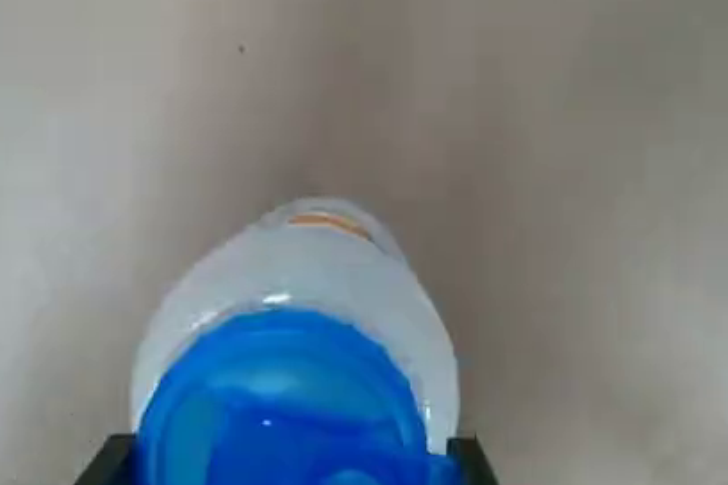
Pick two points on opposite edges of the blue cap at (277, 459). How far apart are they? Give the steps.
Physical size: about 5.9 cm
Opposite edges: (139, 479), (425, 438)
Size in the image = sqrt((425 - 139)^2 + (479 - 438)^2) = 289 px
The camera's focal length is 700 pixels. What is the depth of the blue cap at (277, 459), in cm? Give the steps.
Distance from the camera = focal length * physical size / size in the image = 700 * 5.9 / 289 = 14.3 cm
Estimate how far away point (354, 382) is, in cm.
14.0
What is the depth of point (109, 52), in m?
0.390
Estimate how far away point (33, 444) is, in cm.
43.0
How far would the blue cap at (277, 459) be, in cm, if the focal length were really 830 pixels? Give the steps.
Distance from the camera = focal length * physical size / size in the image = 830 * 5.9 / 289 = 16.9 cm
